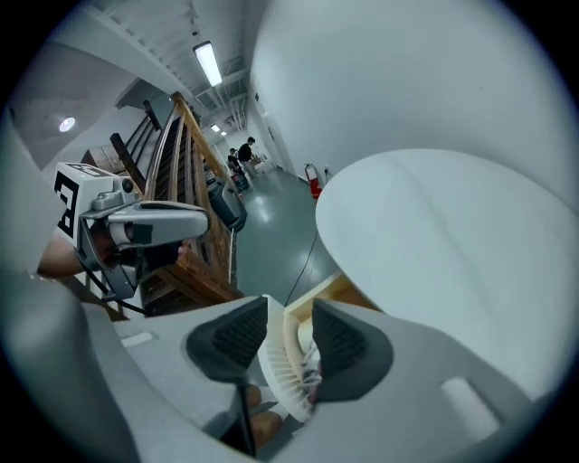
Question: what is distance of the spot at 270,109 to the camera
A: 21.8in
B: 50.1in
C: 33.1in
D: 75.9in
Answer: D: 75.9in

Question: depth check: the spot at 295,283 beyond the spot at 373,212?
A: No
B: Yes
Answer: B: Yes

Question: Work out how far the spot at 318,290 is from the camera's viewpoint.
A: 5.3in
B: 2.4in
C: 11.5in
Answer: C: 11.5in

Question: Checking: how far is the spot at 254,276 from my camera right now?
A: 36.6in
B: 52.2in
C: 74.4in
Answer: B: 52.2in

